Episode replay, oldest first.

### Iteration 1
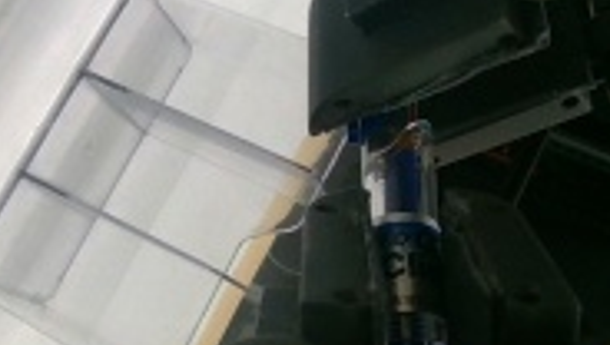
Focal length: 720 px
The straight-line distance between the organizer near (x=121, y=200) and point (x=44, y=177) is 3.1 cm.
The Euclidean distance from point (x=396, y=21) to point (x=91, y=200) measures 16.3 cm.
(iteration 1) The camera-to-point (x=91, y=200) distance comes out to 24.2 cm.
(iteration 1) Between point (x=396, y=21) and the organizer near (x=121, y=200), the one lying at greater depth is the organizer near (x=121, y=200).

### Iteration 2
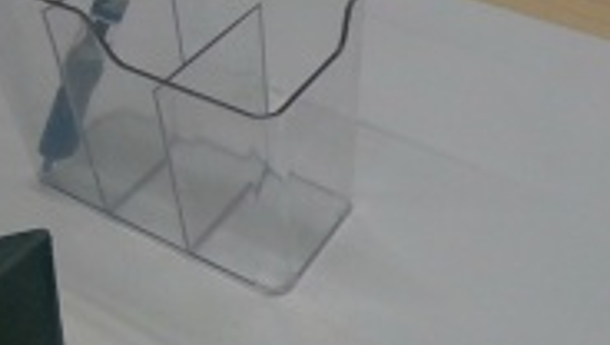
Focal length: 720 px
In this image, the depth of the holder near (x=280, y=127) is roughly 21.2 cm.
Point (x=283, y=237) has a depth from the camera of 24.5 cm.
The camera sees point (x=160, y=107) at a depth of 22.7 cm.
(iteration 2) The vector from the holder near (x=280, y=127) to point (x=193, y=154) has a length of 3.6 cm.
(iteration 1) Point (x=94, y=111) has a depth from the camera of 25.4 cm.
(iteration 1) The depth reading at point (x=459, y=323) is 8.3 cm.
